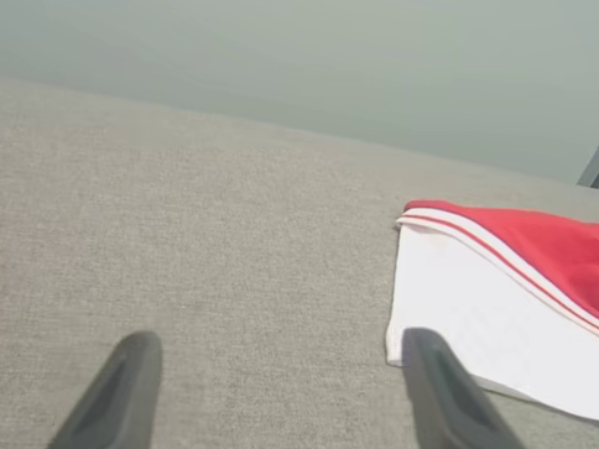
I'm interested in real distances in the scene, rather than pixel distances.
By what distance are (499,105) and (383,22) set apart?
8.02 inches

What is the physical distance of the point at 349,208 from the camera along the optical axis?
0.37m

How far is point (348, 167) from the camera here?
43.6 cm

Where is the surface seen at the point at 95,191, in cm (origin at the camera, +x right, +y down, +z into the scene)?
(-10.3, -1.7, 31.3)

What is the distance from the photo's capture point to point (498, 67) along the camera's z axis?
81.7cm

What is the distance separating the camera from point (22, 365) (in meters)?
0.20

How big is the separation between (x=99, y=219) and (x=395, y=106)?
1.965 feet

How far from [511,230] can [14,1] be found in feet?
2.00

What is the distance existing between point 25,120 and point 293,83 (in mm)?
465

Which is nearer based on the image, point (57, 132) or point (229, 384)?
point (229, 384)

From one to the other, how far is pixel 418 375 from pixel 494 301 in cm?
23.3

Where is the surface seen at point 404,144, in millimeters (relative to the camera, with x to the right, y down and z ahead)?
(143, -108, 857)

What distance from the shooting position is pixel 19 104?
39.0 centimetres

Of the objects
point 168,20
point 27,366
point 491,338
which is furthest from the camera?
point 168,20

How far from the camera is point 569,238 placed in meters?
0.35

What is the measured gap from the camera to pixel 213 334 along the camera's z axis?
0.795 feet

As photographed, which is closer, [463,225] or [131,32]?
[463,225]

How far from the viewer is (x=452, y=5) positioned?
2.515 feet

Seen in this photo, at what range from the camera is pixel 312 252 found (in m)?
0.32

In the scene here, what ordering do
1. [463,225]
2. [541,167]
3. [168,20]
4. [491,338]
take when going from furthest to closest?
[541,167], [168,20], [463,225], [491,338]

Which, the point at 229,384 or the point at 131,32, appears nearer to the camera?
the point at 229,384

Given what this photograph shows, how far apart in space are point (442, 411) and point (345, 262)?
0.765 ft

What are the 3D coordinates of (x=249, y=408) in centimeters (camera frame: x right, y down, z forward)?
(-1.8, 6.7, 21.6)
